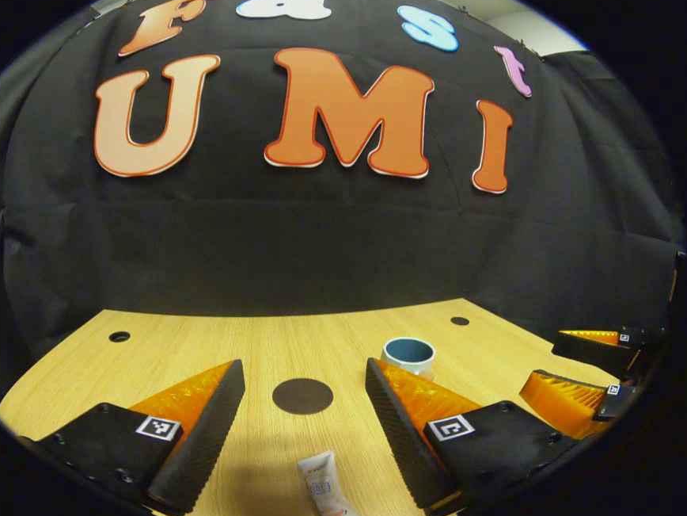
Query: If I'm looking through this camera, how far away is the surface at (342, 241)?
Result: Approx. 0.516 m.
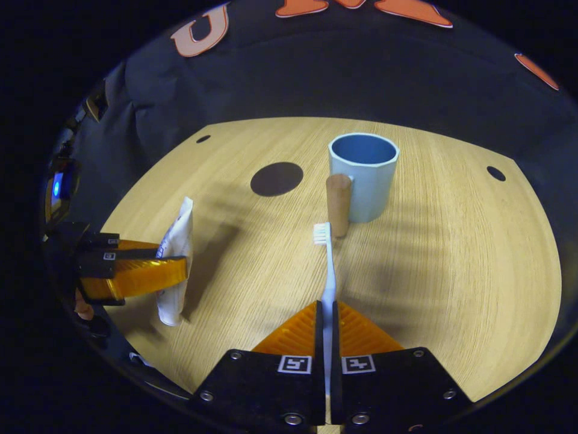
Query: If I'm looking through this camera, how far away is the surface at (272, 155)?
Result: Approx. 0.360 m.
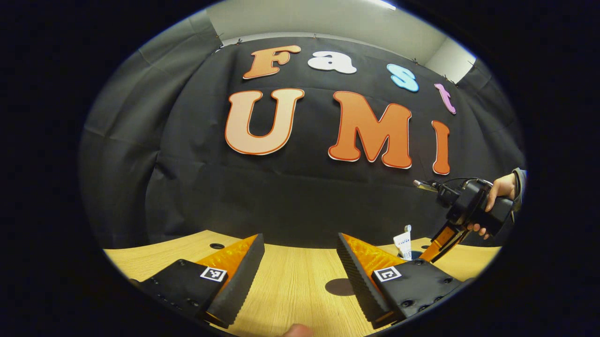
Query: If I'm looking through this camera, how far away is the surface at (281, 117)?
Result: Approx. 0.534 m.
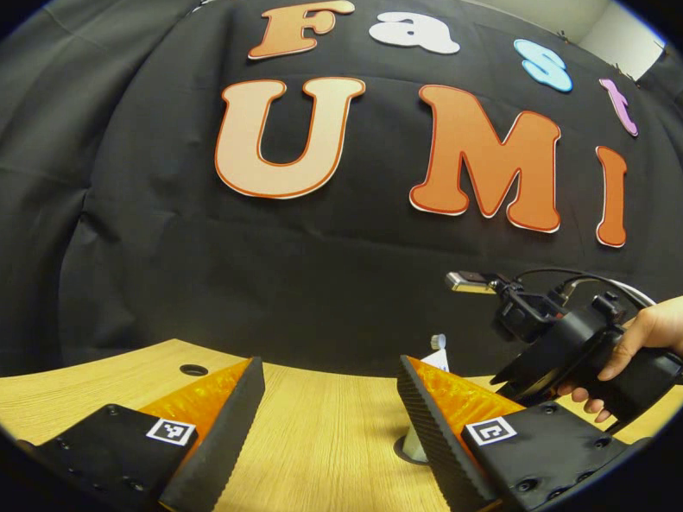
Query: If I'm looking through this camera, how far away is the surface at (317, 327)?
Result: Approx. 0.554 m.
